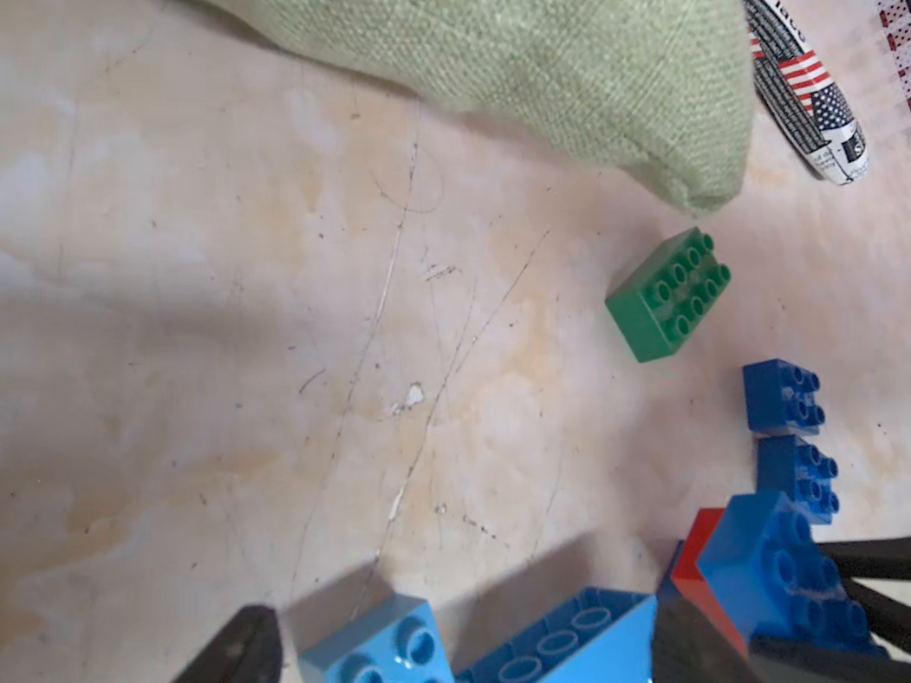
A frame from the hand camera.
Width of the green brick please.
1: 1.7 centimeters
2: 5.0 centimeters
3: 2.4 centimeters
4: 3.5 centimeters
4
